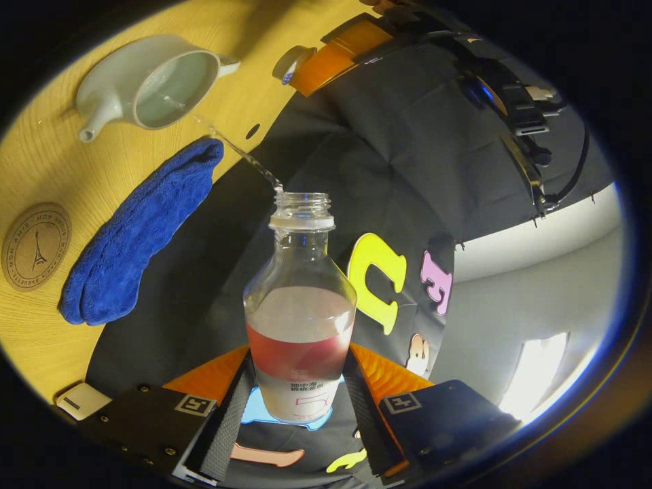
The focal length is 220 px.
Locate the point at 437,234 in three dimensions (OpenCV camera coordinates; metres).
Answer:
(0.530, -0.055, 0.939)

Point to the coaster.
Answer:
(36, 246)

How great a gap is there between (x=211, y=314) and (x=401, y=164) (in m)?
0.860

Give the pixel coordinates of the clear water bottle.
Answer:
[301, 319]

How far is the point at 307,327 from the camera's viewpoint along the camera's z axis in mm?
85

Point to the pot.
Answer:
(159,81)

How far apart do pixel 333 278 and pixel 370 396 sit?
0.067m

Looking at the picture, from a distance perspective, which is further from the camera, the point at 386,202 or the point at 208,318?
the point at 386,202

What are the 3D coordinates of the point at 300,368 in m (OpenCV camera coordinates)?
(-0.010, 0.067, 0.088)

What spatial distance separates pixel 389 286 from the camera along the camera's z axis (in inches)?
26.88

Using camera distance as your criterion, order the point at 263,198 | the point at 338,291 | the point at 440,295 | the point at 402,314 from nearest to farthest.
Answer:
the point at 338,291 < the point at 263,198 < the point at 402,314 < the point at 440,295

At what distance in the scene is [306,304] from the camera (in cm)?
8.9

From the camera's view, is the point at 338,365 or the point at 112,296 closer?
the point at 338,365

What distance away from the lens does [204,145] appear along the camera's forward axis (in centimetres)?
23.4

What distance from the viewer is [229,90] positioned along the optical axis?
7.92 inches

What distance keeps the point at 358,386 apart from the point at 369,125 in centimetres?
87.3

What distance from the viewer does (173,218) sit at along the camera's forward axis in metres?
0.236

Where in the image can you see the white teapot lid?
(295,62)

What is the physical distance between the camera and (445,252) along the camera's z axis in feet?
3.209

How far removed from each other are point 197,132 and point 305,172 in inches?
18.74

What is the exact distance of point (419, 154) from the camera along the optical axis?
0.794 metres
